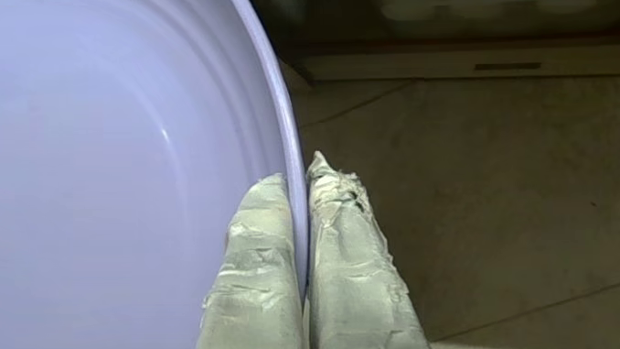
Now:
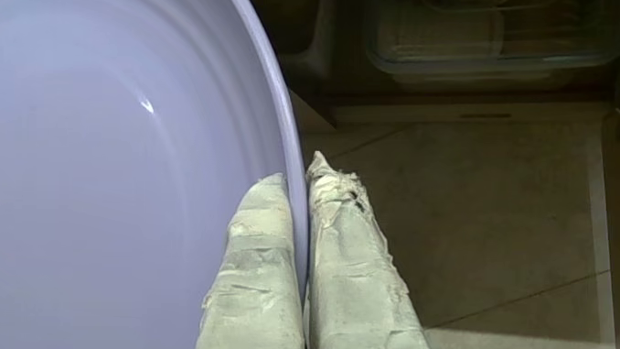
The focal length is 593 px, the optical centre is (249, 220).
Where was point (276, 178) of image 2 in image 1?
moved
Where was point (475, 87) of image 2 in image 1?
[493, 27]
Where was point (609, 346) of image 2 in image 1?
out of view
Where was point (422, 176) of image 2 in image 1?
[424, 149]
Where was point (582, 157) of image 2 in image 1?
out of view
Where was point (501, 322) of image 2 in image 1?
[523, 336]
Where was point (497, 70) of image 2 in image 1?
out of view
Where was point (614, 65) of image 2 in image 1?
out of view
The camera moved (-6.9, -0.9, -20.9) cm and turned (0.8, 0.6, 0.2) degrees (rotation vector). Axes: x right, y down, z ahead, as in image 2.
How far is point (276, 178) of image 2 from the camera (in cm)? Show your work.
Same point in image 1: it moved, so can't triangulate
Depth ≈ 12.8 cm
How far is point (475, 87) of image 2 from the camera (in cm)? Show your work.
Same point in image 1: (493, 27)
Lens distortion: small
With the camera's turn undone = (493, 27) rotated by (-0.8, -0.6, -0.2) degrees = (484, 36)
Disparity in y = 36 - 87 = -51 px
Pixels from centre = 36 - 220 = -184 px
Depth = (focal length × move down - pixels from centre × move ahead) / disparity = (593 × (-0.9) - (-184) × (-20.9)) / (-51) = (-533.7 - 3845.6) / (-51) = -4379.3 / (-51) = 85.9 cm
